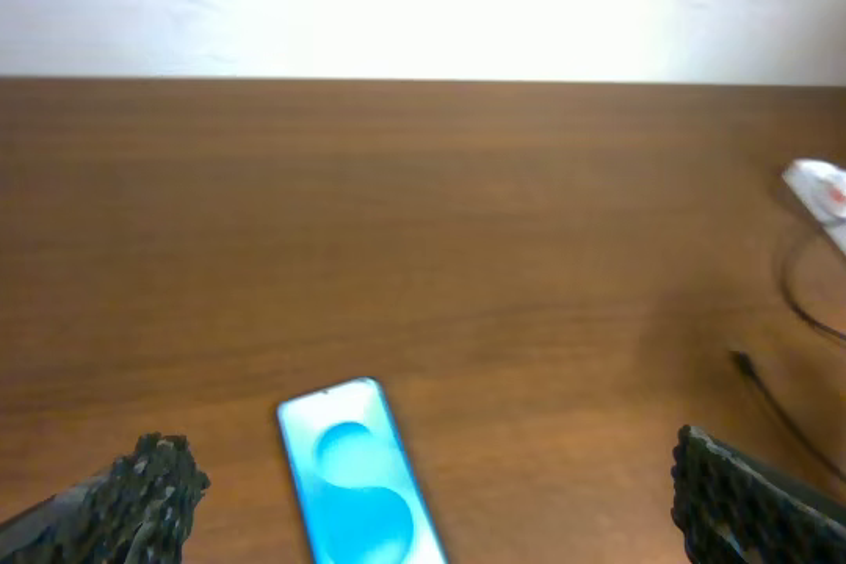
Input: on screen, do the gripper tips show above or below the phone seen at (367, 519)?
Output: above
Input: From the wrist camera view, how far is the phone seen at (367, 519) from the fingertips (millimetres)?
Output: 256
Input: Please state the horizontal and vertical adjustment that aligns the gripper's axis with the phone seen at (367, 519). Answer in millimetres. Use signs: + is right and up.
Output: (-45, -202)
